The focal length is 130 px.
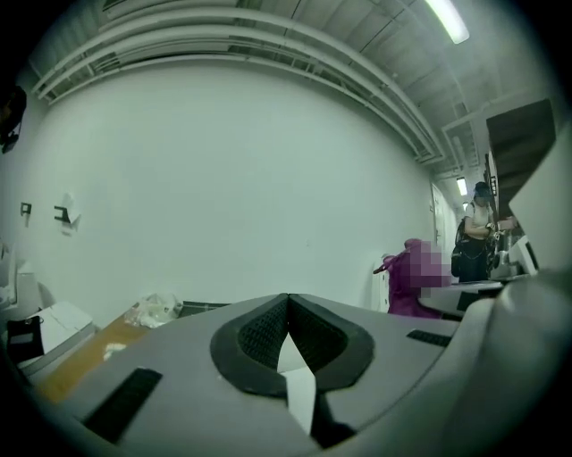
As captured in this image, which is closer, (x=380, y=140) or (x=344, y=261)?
(x=344, y=261)

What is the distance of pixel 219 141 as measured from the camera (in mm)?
694

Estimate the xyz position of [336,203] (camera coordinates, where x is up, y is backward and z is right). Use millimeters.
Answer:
(174, -933, 358)

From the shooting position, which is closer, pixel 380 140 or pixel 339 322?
pixel 339 322

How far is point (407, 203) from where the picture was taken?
4.439 feet

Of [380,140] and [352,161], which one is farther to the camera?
[380,140]

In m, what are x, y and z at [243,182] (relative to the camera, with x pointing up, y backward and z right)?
(0.255, -0.729, -0.246)

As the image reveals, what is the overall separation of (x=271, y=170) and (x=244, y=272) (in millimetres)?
622

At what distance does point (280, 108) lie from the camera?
84.2cm

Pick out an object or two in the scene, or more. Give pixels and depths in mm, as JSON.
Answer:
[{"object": "cloth", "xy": [407, 281], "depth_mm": 119}]

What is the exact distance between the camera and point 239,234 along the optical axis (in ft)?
2.309

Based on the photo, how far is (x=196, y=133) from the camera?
64.7 cm

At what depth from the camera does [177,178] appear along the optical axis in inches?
23.88

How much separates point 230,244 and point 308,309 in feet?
2.237

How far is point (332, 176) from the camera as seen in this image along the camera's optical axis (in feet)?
3.090

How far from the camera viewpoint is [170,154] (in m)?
0.592

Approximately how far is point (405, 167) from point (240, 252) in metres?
2.269

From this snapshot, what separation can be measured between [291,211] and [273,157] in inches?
14.37
